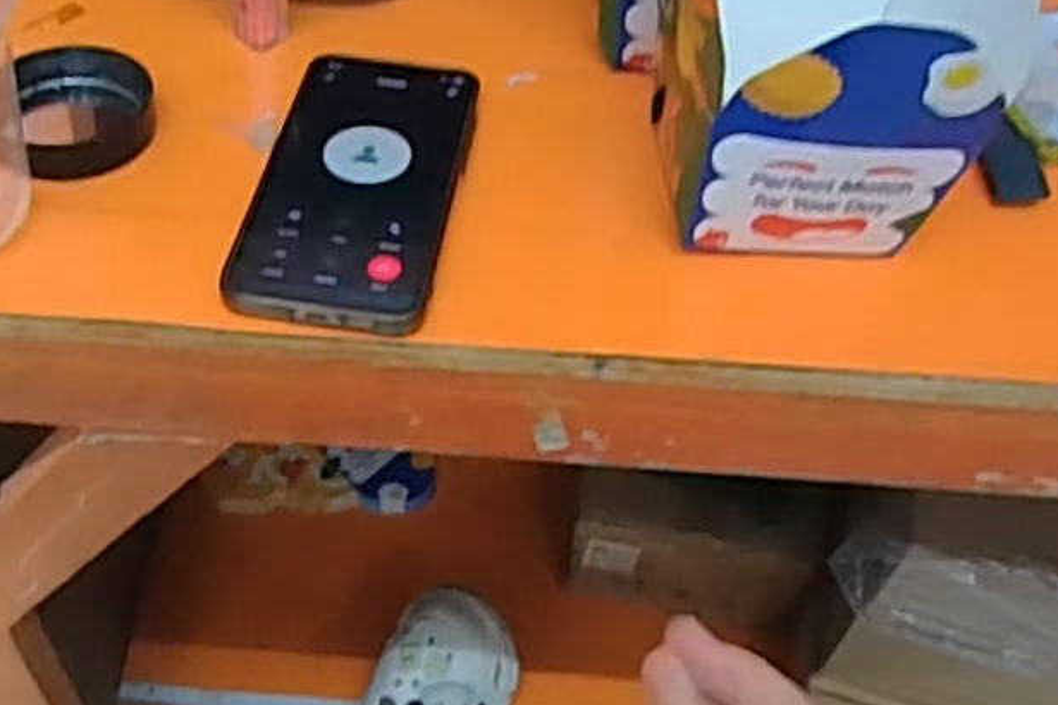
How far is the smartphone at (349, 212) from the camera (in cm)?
47.3
